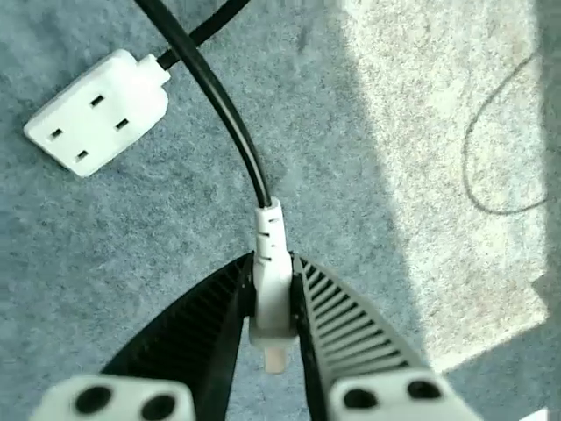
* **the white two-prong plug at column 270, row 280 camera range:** 12 centimeters.
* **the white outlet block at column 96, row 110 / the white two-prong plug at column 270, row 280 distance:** 10 centimeters.
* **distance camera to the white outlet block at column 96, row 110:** 15 centimeters.
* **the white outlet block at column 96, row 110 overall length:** 6 centimeters.
